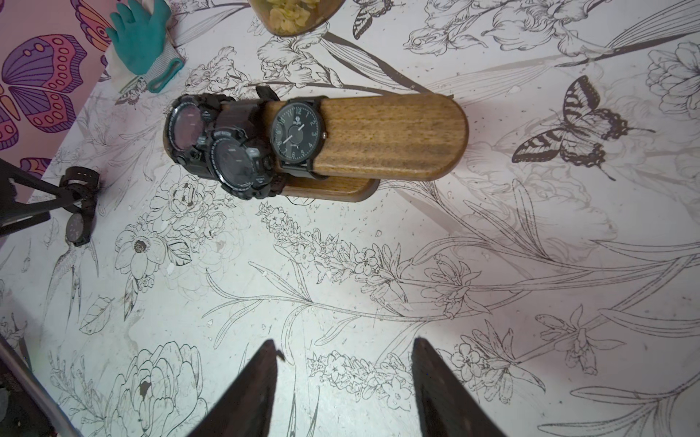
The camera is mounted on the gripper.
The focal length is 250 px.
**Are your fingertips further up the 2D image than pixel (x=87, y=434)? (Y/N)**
Y

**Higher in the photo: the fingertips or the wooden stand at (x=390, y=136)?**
the wooden stand at (x=390, y=136)

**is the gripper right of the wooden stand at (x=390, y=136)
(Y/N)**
N

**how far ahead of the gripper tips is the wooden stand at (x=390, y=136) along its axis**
9.6 cm

